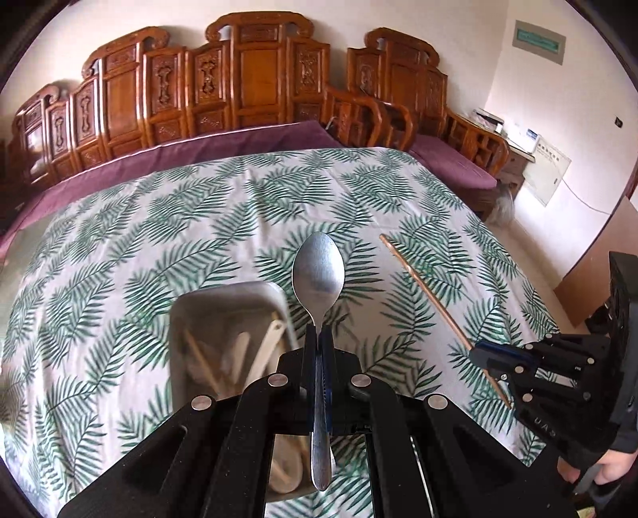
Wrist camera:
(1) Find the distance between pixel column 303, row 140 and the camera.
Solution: approx. 90.8 centimetres
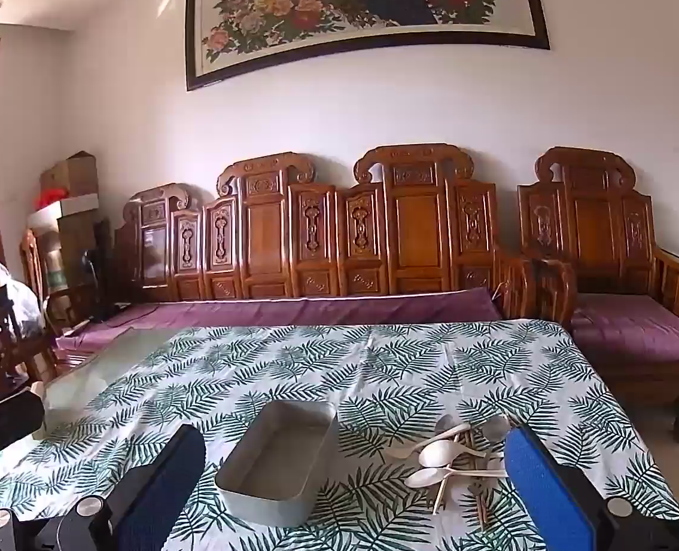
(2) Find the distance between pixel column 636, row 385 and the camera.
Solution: approx. 82.9 centimetres
